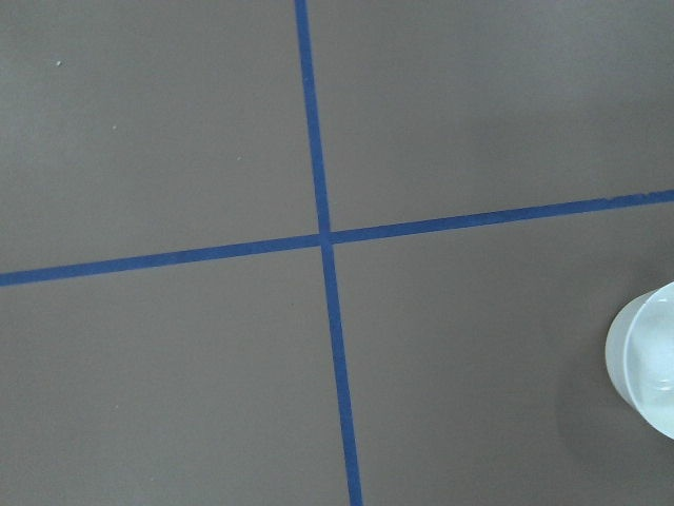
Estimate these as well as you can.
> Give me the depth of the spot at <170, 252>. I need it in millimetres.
386
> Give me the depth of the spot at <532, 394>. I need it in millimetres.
388
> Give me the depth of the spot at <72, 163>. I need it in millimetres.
387
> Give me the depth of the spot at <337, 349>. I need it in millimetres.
387
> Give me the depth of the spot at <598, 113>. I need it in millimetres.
404
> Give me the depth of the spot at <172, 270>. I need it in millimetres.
385
